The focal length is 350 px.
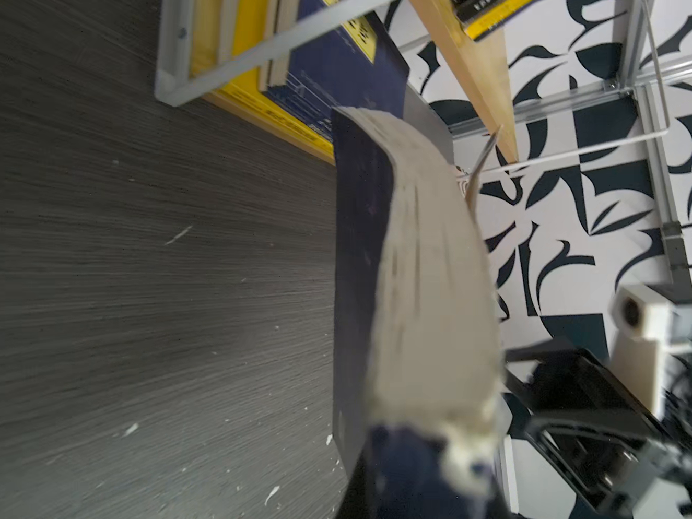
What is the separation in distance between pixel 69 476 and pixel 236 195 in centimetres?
19.0

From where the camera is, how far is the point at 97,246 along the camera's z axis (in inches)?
9.60

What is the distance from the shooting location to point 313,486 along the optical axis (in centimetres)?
36.5

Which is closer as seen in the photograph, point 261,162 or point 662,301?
point 662,301

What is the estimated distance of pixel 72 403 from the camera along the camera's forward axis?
0.23 m

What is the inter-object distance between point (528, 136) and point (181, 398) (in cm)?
86.2

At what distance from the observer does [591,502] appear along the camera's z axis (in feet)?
0.72

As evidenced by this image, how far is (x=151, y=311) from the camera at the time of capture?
10.38 inches

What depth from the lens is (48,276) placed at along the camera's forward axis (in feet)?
0.74

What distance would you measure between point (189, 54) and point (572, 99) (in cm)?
82.5

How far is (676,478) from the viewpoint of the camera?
0.814 ft

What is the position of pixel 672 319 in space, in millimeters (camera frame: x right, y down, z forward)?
(227, 41, 206)

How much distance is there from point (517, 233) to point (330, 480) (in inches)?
26.23

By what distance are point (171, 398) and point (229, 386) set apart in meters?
0.04

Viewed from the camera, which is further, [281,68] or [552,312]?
[552,312]

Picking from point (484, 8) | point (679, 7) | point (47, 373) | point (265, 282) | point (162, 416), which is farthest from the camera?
point (679, 7)

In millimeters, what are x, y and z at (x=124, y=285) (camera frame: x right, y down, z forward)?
(-132, 13, 253)

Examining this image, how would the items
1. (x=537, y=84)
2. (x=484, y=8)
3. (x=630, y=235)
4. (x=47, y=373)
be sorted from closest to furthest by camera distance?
(x=484, y=8), (x=47, y=373), (x=630, y=235), (x=537, y=84)

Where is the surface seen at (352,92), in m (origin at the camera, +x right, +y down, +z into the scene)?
(0.008, -0.152, 0.335)

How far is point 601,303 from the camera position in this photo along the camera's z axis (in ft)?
2.27

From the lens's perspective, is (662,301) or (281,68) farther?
(281,68)

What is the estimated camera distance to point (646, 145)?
0.64 m

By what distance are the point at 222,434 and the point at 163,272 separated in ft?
0.40
